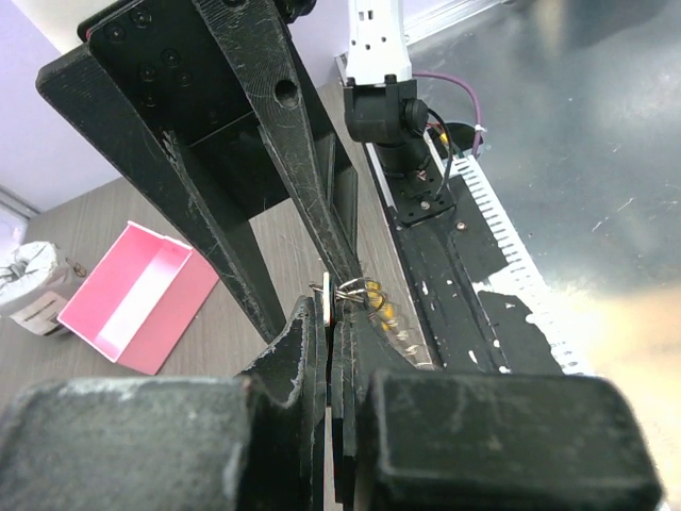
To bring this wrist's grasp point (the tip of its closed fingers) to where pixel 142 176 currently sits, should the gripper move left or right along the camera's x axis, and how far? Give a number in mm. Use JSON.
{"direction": "left", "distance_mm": 66}

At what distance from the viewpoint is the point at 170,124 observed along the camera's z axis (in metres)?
0.157

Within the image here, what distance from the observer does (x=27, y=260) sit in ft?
1.921

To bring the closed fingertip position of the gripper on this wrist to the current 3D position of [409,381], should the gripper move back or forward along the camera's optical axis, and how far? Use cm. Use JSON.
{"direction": "back", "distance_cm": 11.4}

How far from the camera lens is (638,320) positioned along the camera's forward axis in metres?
0.390

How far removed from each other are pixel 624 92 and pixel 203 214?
0.578 meters

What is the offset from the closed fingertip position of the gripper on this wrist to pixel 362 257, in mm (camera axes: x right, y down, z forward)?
(30, -19, 385)

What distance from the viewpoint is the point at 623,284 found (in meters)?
0.410

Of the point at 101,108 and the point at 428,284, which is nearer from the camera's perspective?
the point at 101,108

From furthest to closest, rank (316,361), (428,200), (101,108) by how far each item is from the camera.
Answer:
(428,200) → (101,108) → (316,361)

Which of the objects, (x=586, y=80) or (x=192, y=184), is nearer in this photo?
(x=192, y=184)

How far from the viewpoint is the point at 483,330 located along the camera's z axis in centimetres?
43.6

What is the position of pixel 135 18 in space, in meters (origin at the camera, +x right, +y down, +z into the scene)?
(-0.066, -0.076, 0.132)

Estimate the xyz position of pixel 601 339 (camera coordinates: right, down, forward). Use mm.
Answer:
(248, 77, 394)

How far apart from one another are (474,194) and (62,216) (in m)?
0.784

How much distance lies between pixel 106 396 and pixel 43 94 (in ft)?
0.452

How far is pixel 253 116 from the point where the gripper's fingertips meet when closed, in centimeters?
8.4

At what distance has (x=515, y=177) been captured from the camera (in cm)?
51.1

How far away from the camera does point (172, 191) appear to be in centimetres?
14.6

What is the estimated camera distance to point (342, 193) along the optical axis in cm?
18.7

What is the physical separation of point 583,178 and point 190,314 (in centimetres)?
52.4

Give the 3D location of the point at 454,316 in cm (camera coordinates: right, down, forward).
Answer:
(12.3, 6.4, 45.5)

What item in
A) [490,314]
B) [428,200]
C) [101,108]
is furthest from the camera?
[428,200]

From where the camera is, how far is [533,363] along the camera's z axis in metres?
0.404

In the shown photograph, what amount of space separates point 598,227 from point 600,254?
0.034 metres

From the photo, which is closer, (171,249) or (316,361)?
(316,361)

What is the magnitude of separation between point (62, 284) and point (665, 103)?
2.683 ft
